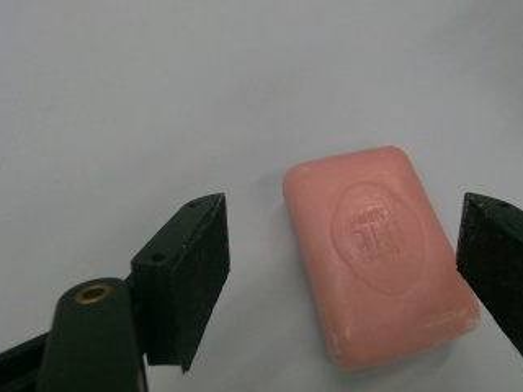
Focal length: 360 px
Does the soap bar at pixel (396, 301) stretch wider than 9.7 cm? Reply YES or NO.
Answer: NO
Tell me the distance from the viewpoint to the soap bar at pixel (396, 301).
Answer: 116 mm
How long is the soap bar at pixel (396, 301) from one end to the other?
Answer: 75 mm
